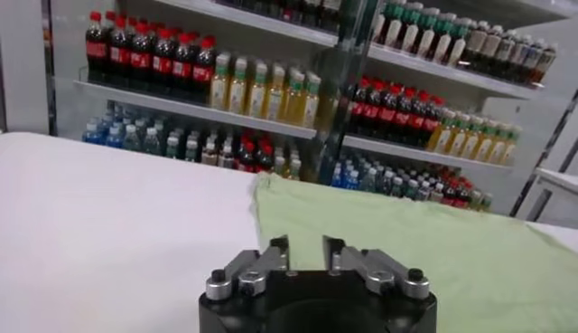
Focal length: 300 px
Question: Do you have the green fabric in sight?
Answer: Yes.

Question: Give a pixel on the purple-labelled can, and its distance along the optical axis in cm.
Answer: I can't answer that: there isn't a purple-labelled can in the photo.

